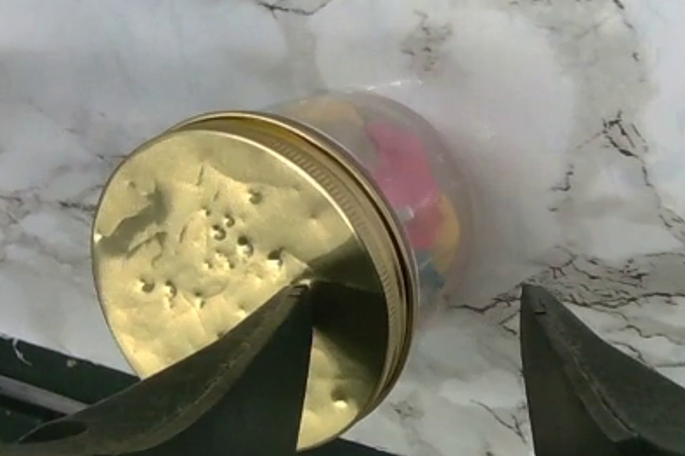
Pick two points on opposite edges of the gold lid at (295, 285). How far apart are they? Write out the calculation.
Actual size ~ 8.1 cm
Edge pixels: (101, 195), (410, 338)
Size in pixels = sqrt((410 - 101)**2 + (338 - 195)**2) = 340 px
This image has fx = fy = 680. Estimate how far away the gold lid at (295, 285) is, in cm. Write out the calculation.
Depth = focal length * actual size / size in pixels = 680 * 8.1 / 340 = 16.2 cm
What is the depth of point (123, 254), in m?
0.164
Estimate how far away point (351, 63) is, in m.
0.206
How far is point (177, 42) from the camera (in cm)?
22.3
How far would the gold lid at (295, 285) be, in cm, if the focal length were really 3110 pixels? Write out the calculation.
Depth = focal length * actual size / size in pixels = 3110 * 8.1 / 340 = 74.1 cm
